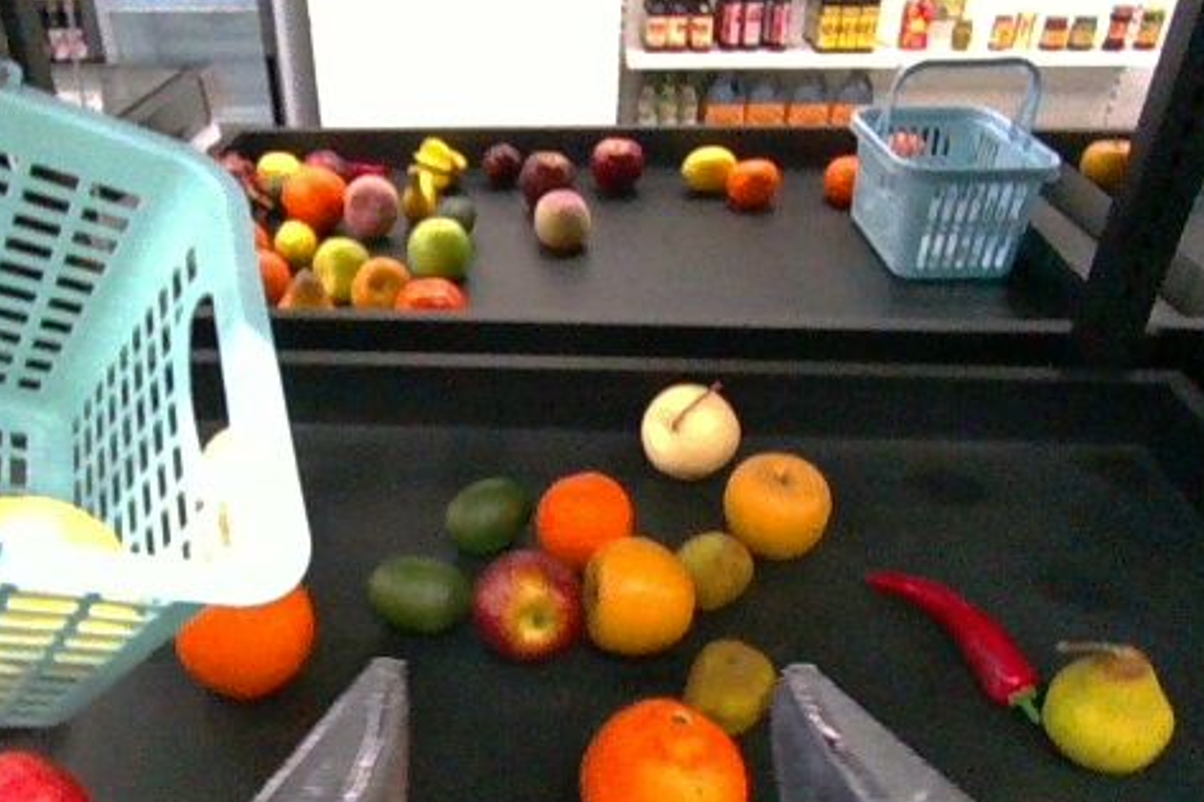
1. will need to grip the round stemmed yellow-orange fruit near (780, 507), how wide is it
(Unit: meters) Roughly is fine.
About 0.09 meters across.
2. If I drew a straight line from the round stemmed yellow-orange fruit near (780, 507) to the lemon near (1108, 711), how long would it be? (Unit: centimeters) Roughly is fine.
I'd say 28 centimeters.
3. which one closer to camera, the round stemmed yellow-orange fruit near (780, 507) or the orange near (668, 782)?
Should be the orange.
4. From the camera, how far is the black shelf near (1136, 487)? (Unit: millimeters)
It's about 938 millimeters away.
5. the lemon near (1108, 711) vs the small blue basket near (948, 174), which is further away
That would be the small blue basket.
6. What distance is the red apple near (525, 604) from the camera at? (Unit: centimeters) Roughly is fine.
Its depth is about 72 centimeters.
